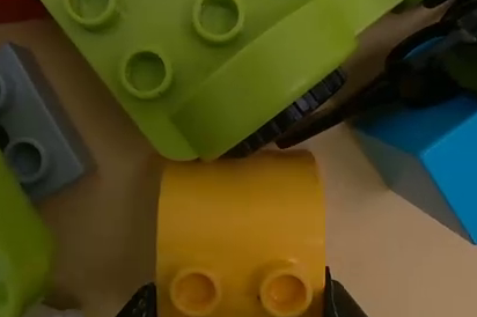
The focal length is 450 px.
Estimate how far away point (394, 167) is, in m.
0.087
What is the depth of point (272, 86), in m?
0.074
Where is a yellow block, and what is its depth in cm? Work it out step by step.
Position in the image: (241, 222)
Endpoints: (158, 286), (323, 286)
Apparent span = 323 - 158 = 165 px
Real span ≈ 3.0 cm
Depth = focal length * real span / apparent span = 450 * 3.0 / 165 = 8.2 cm
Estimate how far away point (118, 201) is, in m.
0.105
